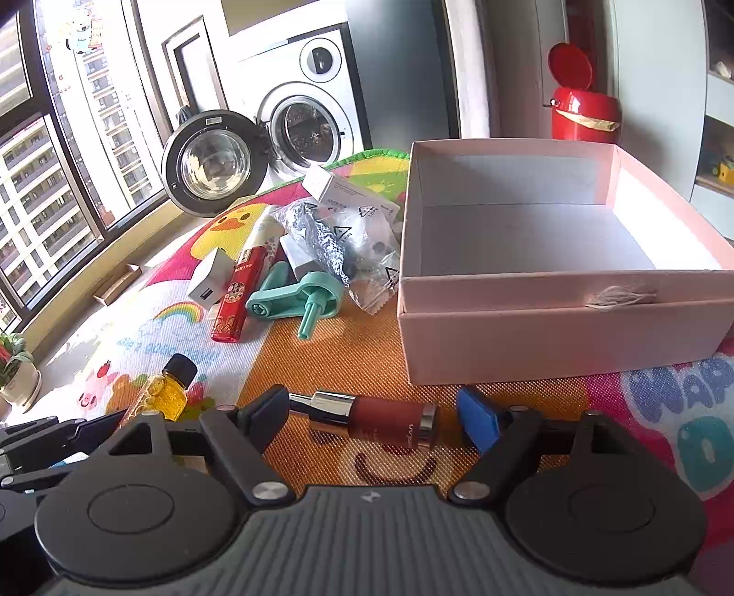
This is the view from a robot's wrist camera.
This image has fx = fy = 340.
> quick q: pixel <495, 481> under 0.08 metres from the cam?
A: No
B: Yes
B
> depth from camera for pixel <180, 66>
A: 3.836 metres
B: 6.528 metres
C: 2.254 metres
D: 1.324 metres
D
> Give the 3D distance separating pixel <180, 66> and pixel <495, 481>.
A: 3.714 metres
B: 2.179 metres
B
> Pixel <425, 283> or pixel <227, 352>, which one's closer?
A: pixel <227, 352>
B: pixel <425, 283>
B
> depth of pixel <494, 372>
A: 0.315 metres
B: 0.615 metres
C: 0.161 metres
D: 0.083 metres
C
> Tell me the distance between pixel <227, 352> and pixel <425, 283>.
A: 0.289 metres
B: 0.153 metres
B
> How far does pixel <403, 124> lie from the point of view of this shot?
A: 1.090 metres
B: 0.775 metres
A
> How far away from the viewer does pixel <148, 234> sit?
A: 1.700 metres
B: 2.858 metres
A
